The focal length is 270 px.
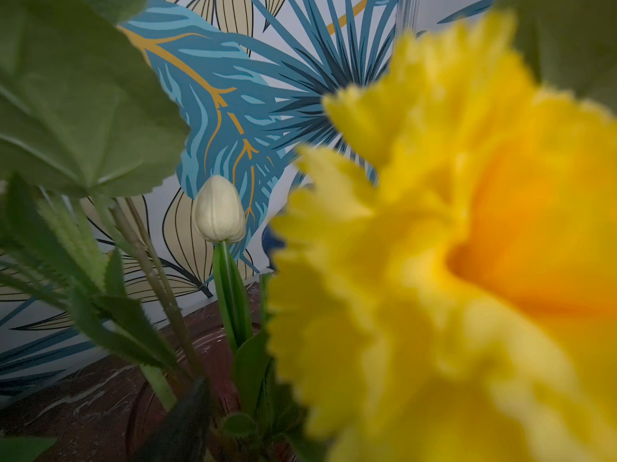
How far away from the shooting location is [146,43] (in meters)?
0.357

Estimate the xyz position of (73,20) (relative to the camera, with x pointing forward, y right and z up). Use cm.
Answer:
(6.5, -5.8, 4.9)

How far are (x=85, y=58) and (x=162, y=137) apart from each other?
0.029m

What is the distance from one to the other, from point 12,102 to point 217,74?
1.342 ft

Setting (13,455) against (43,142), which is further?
(13,455)

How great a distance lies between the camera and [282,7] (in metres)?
0.452

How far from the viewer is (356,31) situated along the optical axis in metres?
0.562

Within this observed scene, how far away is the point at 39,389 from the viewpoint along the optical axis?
375 mm

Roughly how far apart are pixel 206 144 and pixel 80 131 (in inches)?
15.64

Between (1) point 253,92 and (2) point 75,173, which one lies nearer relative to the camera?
(2) point 75,173

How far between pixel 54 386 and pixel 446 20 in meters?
0.912

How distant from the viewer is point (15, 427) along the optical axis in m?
0.334

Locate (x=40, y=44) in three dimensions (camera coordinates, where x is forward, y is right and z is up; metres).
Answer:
(0.067, -0.068, 0.045)

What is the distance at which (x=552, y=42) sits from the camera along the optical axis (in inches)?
2.86

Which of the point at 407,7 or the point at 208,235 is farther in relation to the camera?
the point at 407,7

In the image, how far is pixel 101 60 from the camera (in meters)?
0.073

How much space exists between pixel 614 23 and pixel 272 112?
49.1 centimetres

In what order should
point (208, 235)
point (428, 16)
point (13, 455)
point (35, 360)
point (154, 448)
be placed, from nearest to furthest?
point (154, 448)
point (13, 455)
point (208, 235)
point (35, 360)
point (428, 16)

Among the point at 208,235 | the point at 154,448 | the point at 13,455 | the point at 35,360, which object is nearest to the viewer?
the point at 154,448

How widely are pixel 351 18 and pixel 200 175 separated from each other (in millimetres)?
416

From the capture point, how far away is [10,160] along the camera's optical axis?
0.083 m

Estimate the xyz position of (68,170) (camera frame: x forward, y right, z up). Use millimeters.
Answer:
(89, -82, 19)

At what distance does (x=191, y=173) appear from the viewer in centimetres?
45.2
